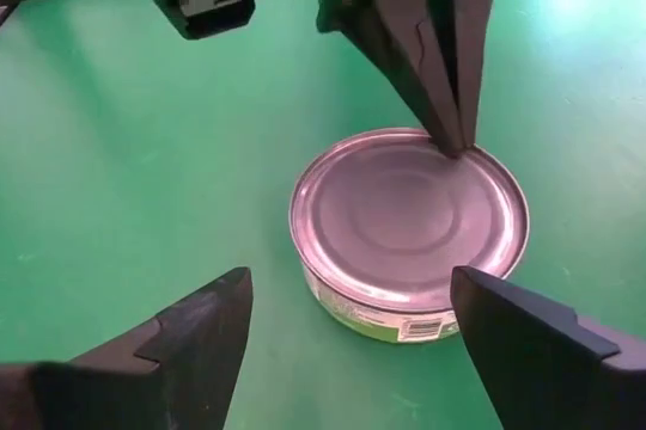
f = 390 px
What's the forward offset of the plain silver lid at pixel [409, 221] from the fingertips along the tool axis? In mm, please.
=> 30 millimetres along the approach axis.
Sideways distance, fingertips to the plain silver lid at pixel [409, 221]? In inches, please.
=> About 0.8 inches right, I think.
